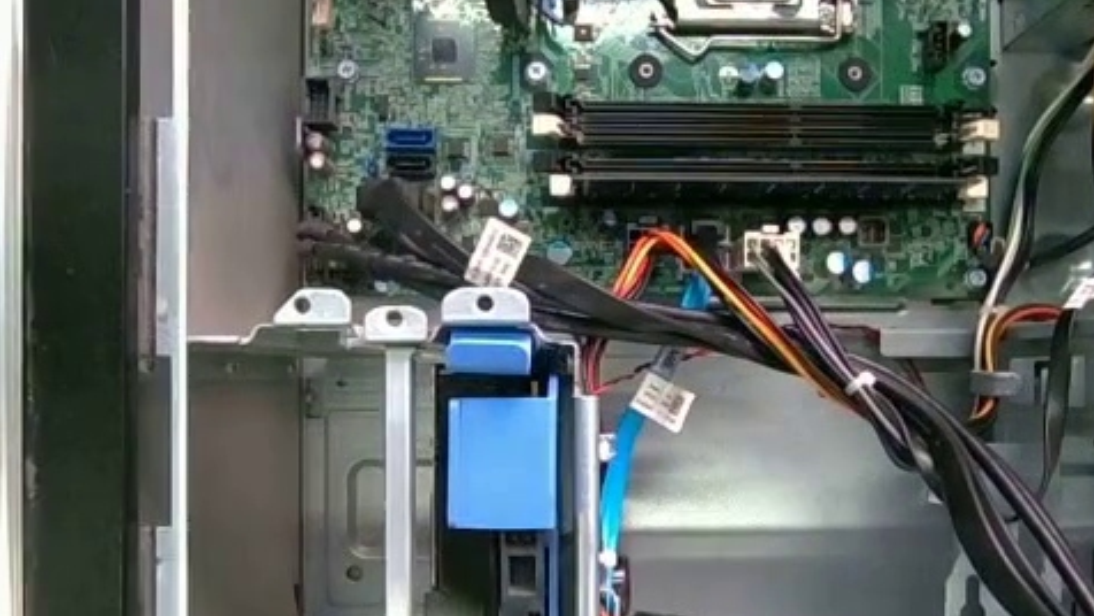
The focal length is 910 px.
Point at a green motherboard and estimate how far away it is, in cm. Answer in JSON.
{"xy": [407, 51], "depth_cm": 31.8}
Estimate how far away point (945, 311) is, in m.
0.335
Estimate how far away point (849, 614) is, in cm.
34.0
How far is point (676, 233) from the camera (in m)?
0.315
